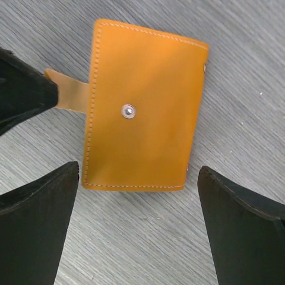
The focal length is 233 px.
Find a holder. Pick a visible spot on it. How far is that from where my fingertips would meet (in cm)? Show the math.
Where the fingertips would meet: at (136, 170), depth ~ 14.9 cm
Holder: at (143, 109), depth ~ 14.8 cm
Forward = object depth - fingertip depth = 14.8 - 14.9 = -0.1 cm
Right of the fingertips ~ 0.4 cm
Down from the fingertips ~ -3.9 cm
Total distance = sqrt(forward**2 + right**2 + down**2) = sqrt((-0.1)**2 + 0.4**2 + (-3.9)**2) = 3.9 cm
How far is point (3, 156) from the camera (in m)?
0.186
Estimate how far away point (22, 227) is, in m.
0.081
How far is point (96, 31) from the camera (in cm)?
13.6
